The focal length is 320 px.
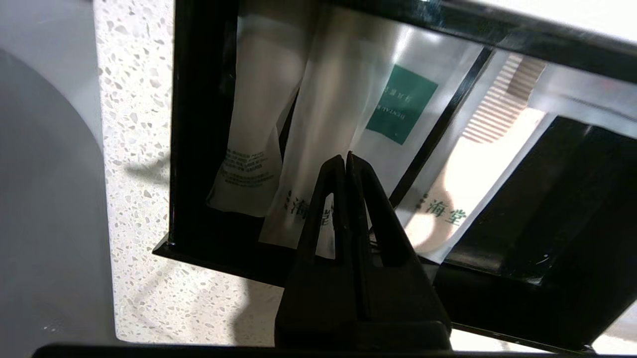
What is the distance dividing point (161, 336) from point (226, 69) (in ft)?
0.739

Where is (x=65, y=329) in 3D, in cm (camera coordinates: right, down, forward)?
(-81.2, 47.9, 103.7)

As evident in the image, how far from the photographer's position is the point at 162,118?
176 millimetres

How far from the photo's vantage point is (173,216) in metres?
0.144

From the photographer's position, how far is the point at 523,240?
0.172m

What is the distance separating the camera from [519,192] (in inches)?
6.27

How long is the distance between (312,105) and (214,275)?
148 mm

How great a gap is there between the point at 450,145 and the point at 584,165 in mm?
63

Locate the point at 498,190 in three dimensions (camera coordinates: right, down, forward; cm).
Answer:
(8.9, 0.4, 15.9)

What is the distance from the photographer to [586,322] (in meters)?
0.154

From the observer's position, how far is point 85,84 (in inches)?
16.64

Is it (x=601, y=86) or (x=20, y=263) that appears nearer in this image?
(x=601, y=86)

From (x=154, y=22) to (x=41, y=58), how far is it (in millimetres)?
390

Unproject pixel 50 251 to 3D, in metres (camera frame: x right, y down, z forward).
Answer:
(-0.766, 0.200, 0.920)

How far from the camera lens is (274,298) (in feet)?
0.754

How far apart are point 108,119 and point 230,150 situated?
8.4 cm

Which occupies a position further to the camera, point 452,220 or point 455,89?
point 452,220

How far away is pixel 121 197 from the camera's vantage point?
0.203 metres

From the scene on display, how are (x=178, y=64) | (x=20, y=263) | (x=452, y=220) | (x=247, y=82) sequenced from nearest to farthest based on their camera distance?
(x=178, y=64)
(x=247, y=82)
(x=452, y=220)
(x=20, y=263)

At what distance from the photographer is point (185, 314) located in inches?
9.68

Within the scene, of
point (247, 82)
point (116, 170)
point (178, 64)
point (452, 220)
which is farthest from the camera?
point (116, 170)

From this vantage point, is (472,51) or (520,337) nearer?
(472,51)

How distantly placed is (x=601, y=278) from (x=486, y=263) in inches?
1.92
